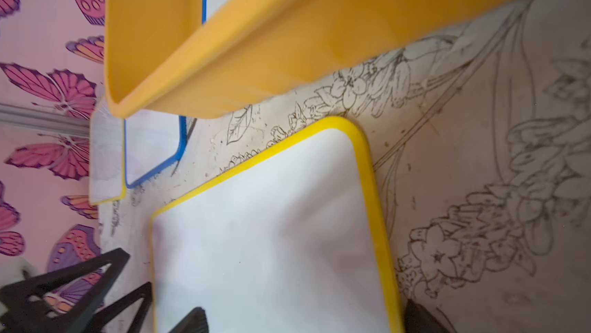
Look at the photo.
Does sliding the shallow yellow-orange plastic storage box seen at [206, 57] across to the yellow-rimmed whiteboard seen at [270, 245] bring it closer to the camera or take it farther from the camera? farther
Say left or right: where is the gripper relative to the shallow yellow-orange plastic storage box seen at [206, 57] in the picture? right
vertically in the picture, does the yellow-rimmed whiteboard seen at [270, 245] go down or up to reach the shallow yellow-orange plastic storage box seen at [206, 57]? up
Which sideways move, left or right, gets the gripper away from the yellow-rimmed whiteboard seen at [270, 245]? right
